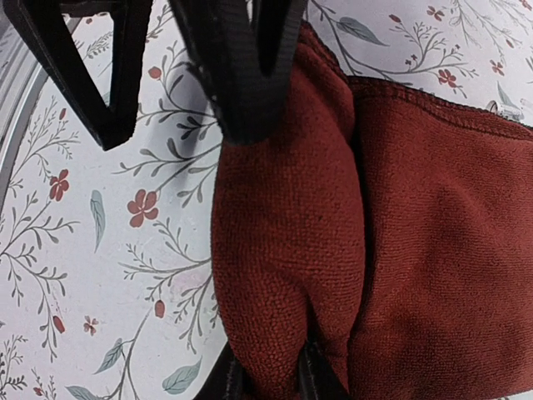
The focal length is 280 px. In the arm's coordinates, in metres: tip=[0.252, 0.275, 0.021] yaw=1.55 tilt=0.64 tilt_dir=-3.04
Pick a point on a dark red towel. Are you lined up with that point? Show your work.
Dark red towel: pixel (372, 227)
Where the gripper would land if lowered vertically: (275, 330)
Gap right in the image: about 0.037 m
Gap up in the image: about 0.042 m
Image right, in the arm's axes = (cos(yaw), sin(yaw)) = (cos(1.55), sin(1.55)) = (0.021, 1.000)
Image up, in the arm's axes = (-sin(yaw), cos(yaw)) = (-1.000, 0.021)
Move = gap right * image right + gap up * image up = 0.037 * (0.021, 1.000) + 0.042 * (-1.000, 0.021) = (-0.041, 0.038) m
New position = tip + move = (0.252, 0.275) + (-0.041, 0.038) = (0.211, 0.313) m
Distance to move = sqrt((-0.041)^2 + 0.038^2) = 0.056 m
Lined up (within 0.02 m)? 0.056 >= 0.02, so no
